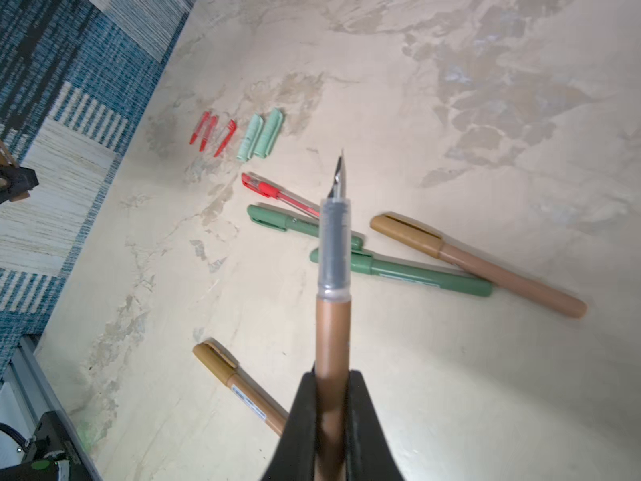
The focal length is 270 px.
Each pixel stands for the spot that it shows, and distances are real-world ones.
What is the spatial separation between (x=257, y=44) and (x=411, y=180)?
1.092 ft

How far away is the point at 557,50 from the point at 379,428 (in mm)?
267

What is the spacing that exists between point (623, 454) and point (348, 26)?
0.396m

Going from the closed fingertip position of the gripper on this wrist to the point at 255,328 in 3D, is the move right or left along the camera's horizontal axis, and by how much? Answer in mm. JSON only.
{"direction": "left", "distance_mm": 64}

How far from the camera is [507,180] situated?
18.6 cm

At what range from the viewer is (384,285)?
0.210 metres

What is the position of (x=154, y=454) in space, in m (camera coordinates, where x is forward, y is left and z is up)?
(0.281, 0.166, -0.201)

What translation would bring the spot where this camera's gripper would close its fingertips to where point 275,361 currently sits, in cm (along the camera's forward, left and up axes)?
(14.6, 4.2, -5.0)

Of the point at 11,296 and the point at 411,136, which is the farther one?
the point at 11,296

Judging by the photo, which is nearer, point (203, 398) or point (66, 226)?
point (203, 398)

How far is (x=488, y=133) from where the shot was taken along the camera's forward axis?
201mm

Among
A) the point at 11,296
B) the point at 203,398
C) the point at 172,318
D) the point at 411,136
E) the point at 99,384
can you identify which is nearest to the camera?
the point at 411,136

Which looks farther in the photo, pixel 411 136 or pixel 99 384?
pixel 99 384

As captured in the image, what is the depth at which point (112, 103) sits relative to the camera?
0.557 m

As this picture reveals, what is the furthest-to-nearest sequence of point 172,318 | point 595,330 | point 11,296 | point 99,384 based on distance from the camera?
1. point 11,296
2. point 99,384
3. point 172,318
4. point 595,330

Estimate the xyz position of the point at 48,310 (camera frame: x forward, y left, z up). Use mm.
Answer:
(549, 528, -128)

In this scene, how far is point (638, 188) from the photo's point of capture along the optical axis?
15.0cm

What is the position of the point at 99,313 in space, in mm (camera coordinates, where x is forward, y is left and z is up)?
(411, 323, -99)

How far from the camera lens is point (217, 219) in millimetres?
334

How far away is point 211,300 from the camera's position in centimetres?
30.2

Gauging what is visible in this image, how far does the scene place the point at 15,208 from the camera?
486 millimetres

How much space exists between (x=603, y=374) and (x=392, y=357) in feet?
0.371

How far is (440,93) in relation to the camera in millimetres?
229

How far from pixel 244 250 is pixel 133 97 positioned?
0.513m

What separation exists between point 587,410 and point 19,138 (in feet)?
2.510

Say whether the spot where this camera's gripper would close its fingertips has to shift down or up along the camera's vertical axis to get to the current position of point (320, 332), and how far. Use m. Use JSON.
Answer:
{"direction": "up", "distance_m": 0.022}

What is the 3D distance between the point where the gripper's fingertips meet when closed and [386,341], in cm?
11.5
